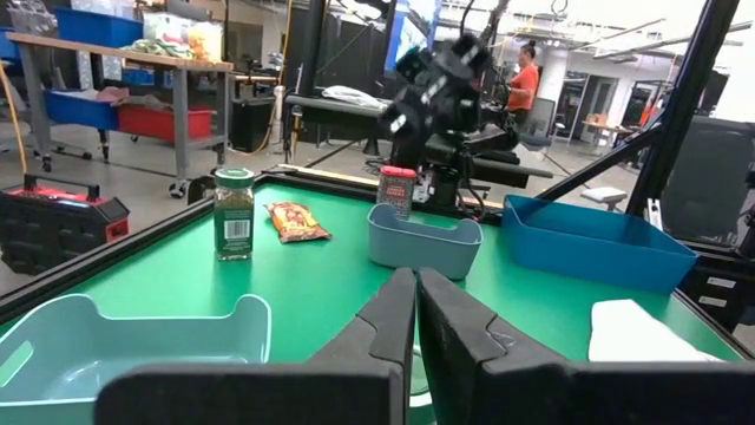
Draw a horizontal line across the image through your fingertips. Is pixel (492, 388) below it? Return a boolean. True.
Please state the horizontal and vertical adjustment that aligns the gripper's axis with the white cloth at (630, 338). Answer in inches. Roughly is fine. You'd move 10 in right and 8 in down.
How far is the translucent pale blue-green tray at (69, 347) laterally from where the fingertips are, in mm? Looks like 236 mm left.
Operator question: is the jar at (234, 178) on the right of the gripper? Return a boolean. false
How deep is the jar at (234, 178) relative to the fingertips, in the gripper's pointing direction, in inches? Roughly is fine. I'd say 13 in.
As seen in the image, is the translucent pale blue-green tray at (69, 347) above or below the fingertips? The translucent pale blue-green tray at (69, 347) appears below the fingertips in the image.
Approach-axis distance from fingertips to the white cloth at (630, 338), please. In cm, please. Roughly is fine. Around 24 cm forward.
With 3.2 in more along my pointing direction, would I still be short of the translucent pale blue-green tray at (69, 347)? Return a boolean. true
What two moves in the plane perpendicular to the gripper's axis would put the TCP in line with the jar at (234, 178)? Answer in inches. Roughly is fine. Shift 7 in left and 2 in down.
